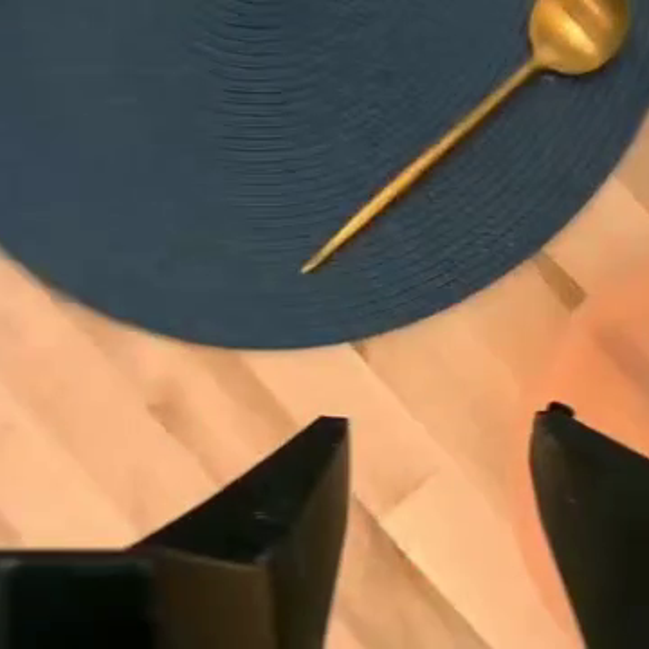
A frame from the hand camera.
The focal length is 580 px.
How far in the gripper's pointing direction does the gold spoon lie beyond the fingertips? -> 6.9 inches
I'm trying to aim at the gold spoon — tell me the sideways and up/down shift. -> 2.7 inches right; 3.5 inches up
